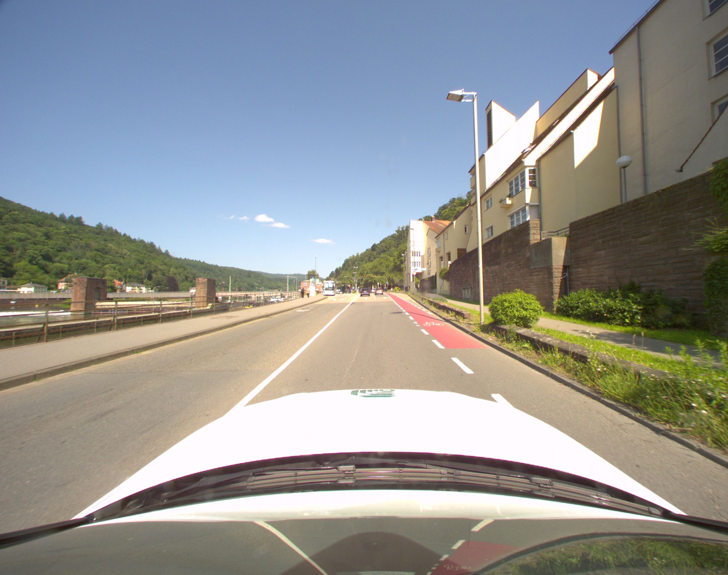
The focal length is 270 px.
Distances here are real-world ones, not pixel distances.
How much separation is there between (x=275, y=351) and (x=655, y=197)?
11.6 m

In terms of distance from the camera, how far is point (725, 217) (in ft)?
20.9

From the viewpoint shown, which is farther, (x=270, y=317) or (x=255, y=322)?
(x=270, y=317)

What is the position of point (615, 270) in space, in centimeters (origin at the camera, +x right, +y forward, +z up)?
(840, 929, 53)

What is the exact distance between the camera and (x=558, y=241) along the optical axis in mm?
11398

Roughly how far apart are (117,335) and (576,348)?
12.2 metres

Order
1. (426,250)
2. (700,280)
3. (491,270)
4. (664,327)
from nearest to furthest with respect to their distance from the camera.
(700,280) → (664,327) → (491,270) → (426,250)

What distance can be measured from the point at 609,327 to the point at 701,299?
177cm

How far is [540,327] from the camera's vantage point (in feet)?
24.3

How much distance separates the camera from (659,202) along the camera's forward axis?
786cm

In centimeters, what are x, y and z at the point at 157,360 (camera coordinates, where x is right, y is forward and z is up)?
(-489, 630, -169)

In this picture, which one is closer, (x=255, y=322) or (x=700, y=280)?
(x=700, y=280)

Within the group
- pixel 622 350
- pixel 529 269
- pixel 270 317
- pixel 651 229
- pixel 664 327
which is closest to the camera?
pixel 622 350

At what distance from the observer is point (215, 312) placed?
1576 centimetres

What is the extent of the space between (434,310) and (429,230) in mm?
54742

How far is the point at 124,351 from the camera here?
6.82 m

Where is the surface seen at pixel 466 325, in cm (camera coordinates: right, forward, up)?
(343, 957, -139)

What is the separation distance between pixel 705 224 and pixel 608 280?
3.06 meters

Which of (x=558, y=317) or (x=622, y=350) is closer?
(x=622, y=350)

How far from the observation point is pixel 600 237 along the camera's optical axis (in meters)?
9.85

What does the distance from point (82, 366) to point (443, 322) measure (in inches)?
423

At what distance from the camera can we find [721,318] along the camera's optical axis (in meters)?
5.92

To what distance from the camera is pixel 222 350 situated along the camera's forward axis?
23.6ft
